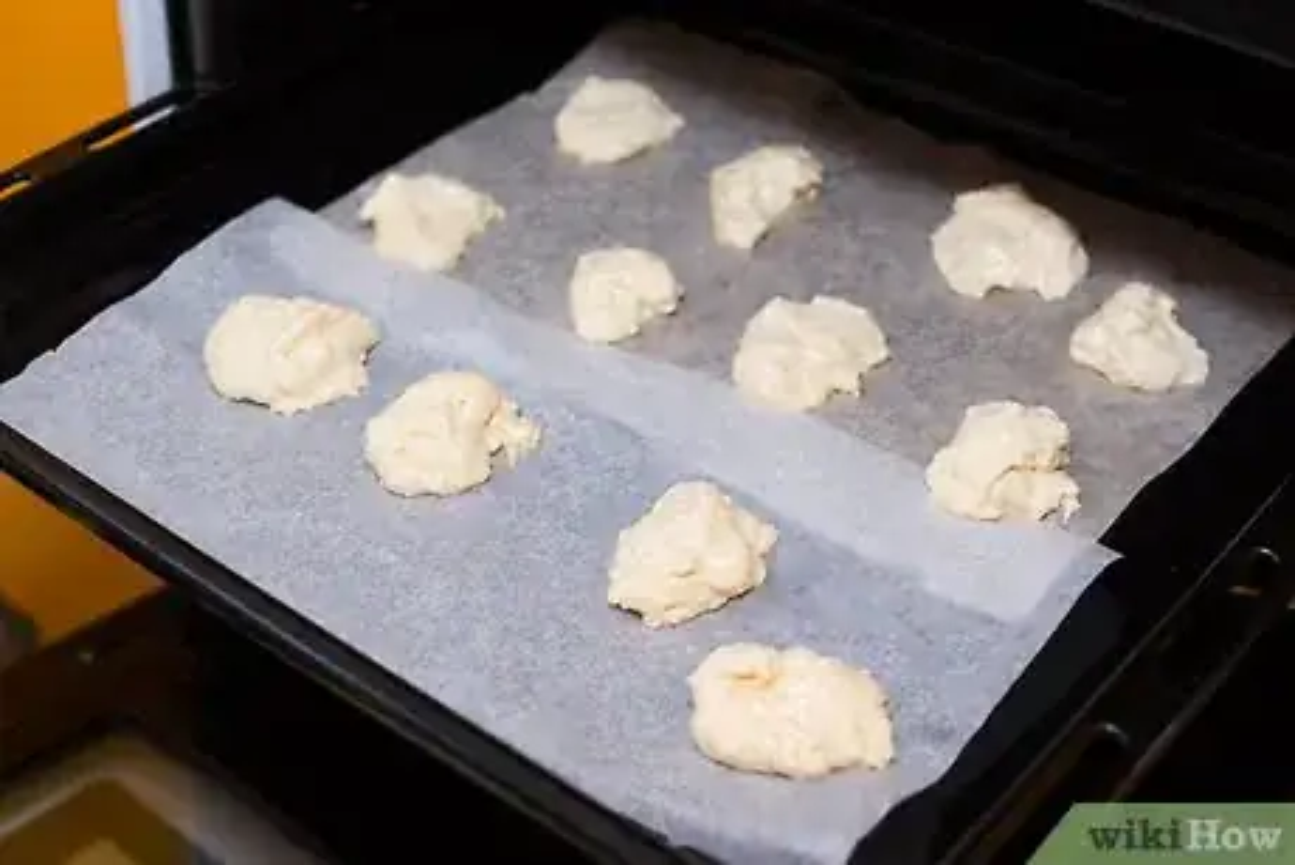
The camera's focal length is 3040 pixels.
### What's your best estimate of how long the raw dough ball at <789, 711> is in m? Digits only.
0.063

